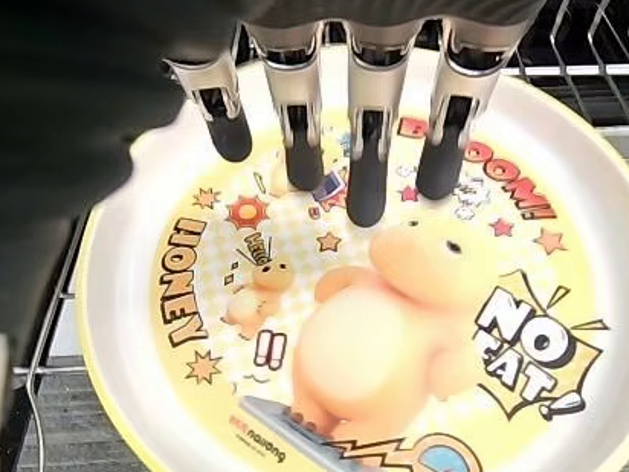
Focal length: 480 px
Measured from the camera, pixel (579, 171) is 8 in away.
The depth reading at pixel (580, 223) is 8 in.
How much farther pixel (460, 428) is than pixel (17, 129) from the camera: 5 in.
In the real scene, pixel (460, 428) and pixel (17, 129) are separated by 7 in, point to point.
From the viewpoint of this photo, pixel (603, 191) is 8 in away.
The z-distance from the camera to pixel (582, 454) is 6 in.
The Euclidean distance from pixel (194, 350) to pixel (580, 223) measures 7 in.
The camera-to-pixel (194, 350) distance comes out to 8 in.
